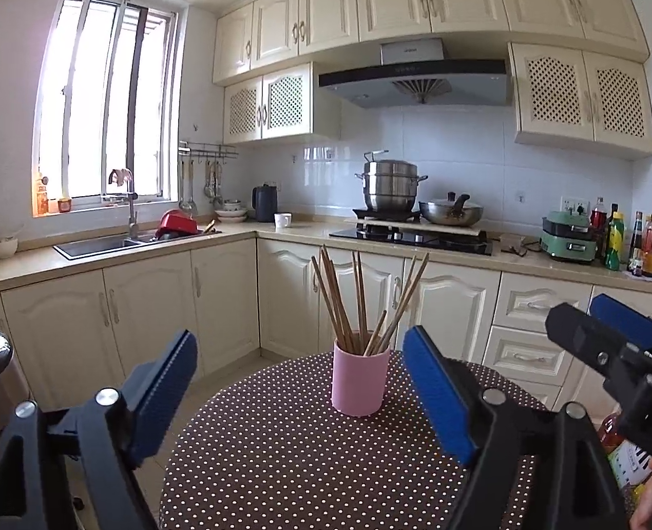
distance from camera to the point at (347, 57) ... 5 feet
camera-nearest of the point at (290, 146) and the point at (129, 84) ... The point at (129, 84)
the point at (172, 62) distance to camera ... 5 feet
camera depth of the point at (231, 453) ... 1 foot
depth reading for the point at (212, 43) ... 5 feet
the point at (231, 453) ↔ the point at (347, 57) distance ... 6 feet
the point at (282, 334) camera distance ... 5 feet
